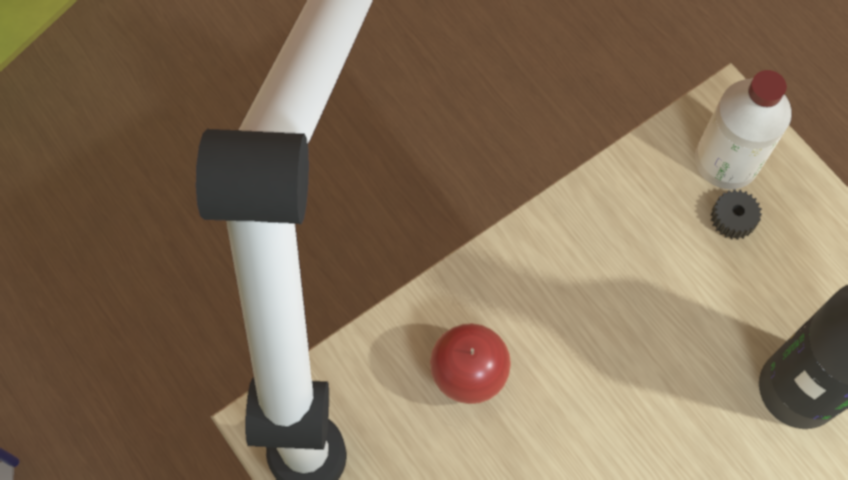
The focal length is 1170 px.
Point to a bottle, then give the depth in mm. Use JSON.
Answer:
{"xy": [743, 130], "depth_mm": 1039}

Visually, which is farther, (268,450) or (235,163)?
(268,450)

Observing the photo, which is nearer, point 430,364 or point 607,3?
point 430,364

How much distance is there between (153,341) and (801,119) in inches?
47.23

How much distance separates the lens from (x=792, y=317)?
109.1 cm

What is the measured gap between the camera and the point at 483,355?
1.01 meters

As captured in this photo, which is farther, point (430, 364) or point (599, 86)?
point (599, 86)

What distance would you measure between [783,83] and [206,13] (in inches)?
55.16

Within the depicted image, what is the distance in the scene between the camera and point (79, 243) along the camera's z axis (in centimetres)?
201.4

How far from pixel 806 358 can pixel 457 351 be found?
286 millimetres

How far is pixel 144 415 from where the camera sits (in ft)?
6.25

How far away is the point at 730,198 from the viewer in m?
1.11

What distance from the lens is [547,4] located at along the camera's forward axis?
7.189 ft

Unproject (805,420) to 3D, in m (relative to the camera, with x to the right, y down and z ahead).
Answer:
(0.333, 0.157, 1.024)

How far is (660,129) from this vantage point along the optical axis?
1.16 metres

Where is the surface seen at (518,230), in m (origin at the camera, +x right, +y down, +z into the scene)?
(0.090, -0.009, 1.122)

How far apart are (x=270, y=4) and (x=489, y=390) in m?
1.35

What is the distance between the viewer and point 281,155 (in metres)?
0.65
